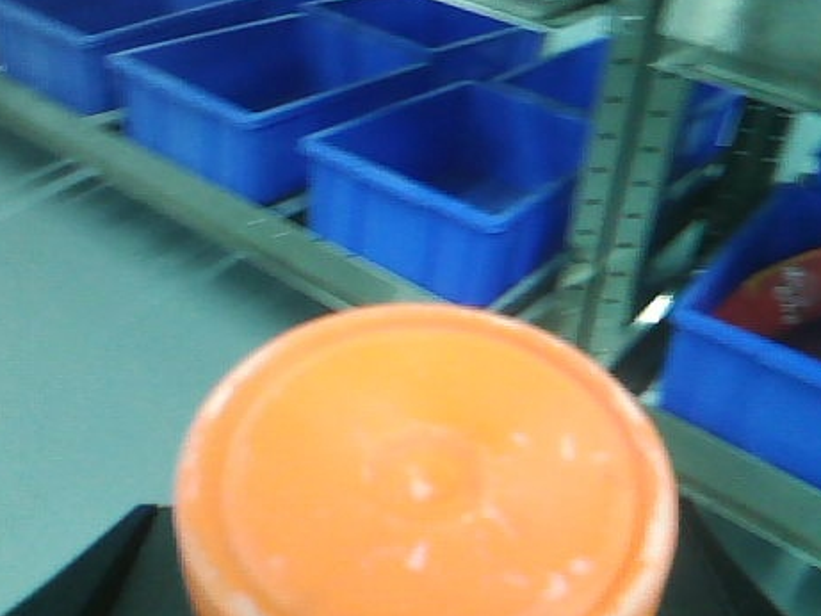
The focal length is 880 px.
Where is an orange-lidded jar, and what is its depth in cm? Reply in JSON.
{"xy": [426, 508], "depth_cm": 8.9}
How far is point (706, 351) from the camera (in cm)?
110.0
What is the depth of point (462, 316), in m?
0.105
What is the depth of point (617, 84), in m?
1.079
